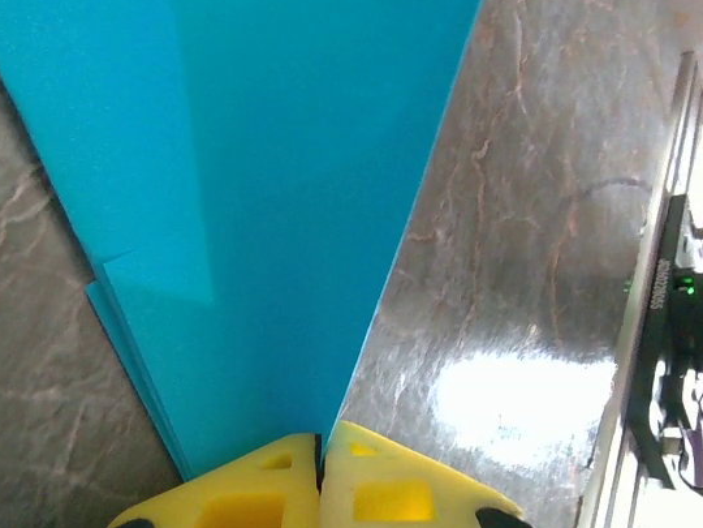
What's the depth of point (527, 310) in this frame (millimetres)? The depth is 186 millimetres.
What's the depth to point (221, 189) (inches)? Roughly 3.4 inches.
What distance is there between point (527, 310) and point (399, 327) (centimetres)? I get 7.7 centimetres.
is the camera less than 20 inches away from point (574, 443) yep
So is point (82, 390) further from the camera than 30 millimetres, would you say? yep
